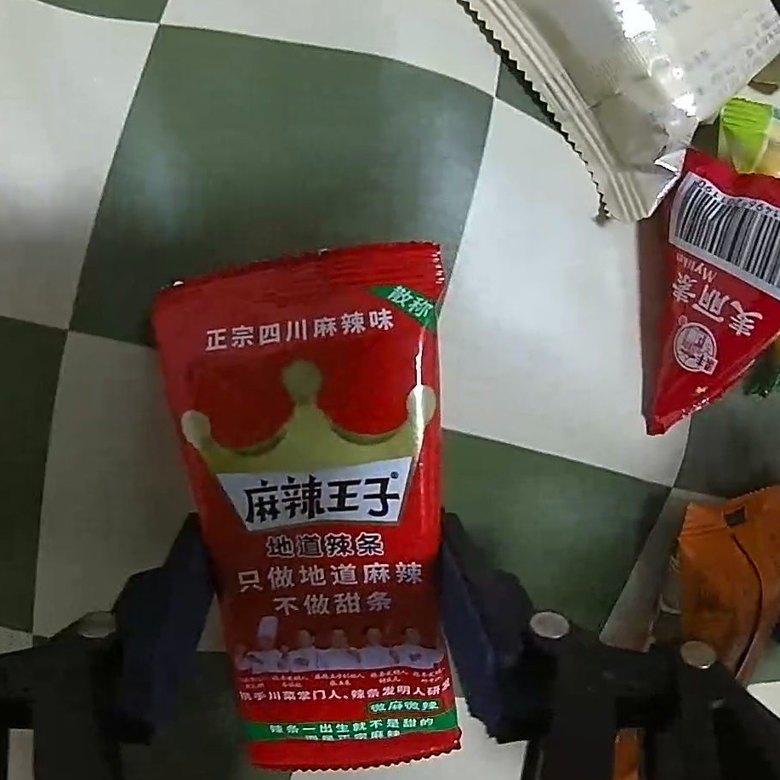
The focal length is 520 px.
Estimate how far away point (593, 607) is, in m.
0.124
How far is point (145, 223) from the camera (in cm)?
10.1
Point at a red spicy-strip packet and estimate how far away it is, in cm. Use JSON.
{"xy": [298, 365], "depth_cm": 9.7}
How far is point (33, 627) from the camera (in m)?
0.108
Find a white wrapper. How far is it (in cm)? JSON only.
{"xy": [639, 31], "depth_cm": 9.0}
